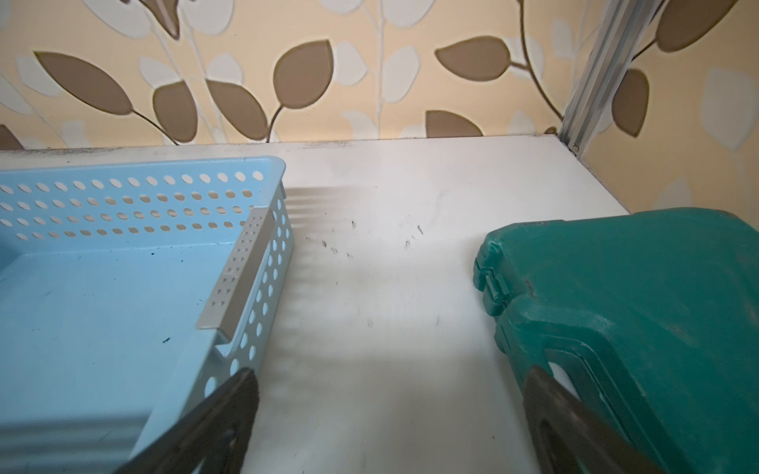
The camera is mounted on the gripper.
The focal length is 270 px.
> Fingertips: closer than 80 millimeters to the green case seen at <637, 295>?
No.
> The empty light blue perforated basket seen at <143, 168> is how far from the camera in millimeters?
215
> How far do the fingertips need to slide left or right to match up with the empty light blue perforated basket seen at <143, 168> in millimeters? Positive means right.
-195
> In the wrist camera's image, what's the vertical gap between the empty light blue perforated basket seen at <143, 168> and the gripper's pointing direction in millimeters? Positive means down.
-36
